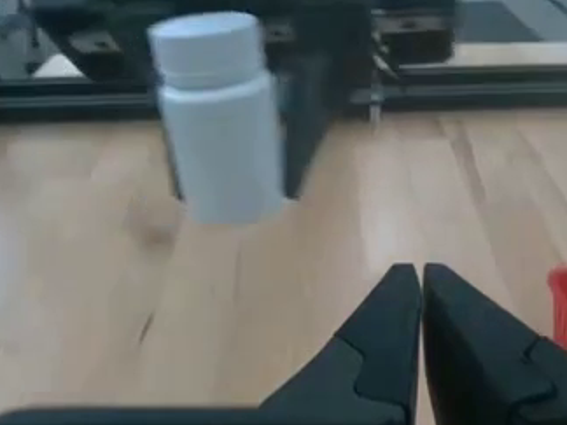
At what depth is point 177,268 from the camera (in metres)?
0.425

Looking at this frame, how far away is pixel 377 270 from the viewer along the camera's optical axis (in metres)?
0.402

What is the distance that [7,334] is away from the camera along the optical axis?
38.7 cm

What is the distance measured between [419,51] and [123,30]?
0.130 metres

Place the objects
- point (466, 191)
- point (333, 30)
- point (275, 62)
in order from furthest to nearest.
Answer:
point (466, 191) > point (275, 62) > point (333, 30)

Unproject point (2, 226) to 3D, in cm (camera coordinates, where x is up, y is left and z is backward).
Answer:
(-1.1, 22.0, -48.7)

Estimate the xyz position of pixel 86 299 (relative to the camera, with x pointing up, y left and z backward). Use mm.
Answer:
(-59, 130, -407)

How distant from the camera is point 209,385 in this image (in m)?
0.337

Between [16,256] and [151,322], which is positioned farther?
[16,256]

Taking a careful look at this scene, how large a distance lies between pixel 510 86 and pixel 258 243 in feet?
1.162

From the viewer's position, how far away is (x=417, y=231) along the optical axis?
1.420 ft

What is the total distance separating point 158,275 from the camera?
0.419 m

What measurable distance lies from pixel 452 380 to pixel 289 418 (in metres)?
0.052

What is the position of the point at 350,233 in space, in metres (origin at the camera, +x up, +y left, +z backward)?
(-0.016, -0.054, -0.438)

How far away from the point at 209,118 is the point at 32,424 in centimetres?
17.4

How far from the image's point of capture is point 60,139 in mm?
605

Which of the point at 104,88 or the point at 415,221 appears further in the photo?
the point at 104,88

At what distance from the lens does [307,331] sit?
363mm

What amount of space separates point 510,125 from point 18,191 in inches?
18.48

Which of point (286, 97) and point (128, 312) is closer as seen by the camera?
point (286, 97)

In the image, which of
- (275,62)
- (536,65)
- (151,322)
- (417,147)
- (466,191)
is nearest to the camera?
(275,62)

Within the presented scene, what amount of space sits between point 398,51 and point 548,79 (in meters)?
0.436

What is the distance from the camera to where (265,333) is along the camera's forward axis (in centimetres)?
36.6
